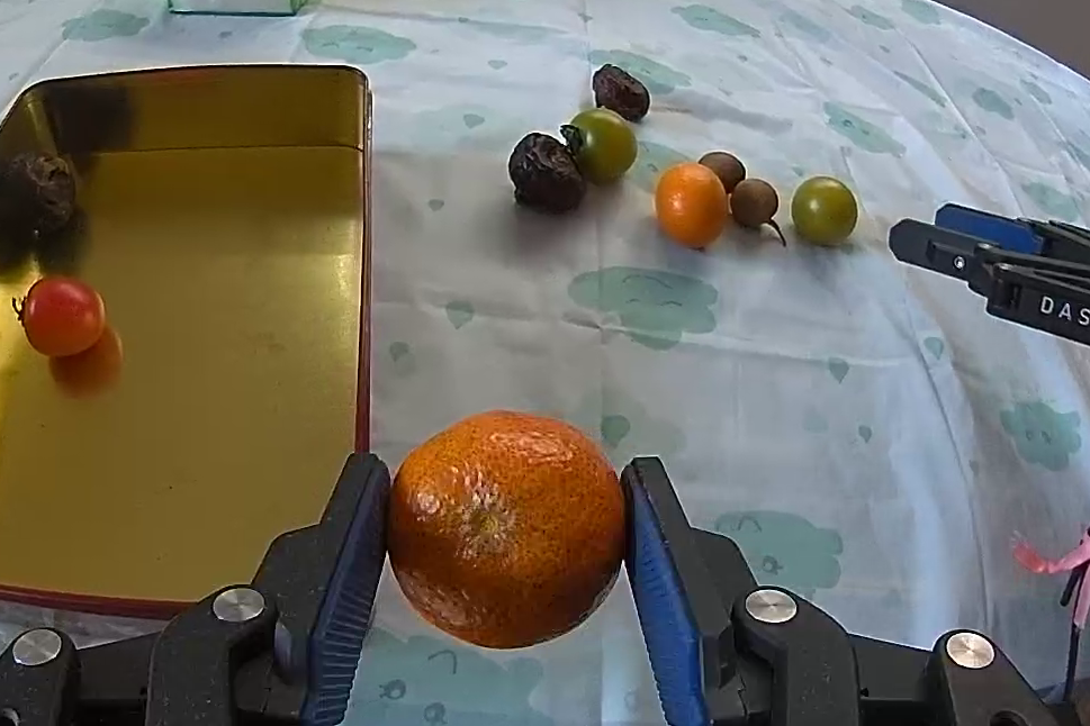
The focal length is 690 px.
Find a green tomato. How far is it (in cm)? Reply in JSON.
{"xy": [605, 146], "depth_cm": 32.6}
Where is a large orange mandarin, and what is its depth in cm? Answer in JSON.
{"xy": [504, 528], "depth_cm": 9.9}
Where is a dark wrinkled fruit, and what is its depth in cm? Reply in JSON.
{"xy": [37, 192], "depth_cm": 25.1}
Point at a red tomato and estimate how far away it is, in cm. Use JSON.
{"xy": [63, 315], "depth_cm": 22.2}
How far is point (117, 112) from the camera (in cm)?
29.1
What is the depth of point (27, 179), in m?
0.248
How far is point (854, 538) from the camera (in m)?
0.234
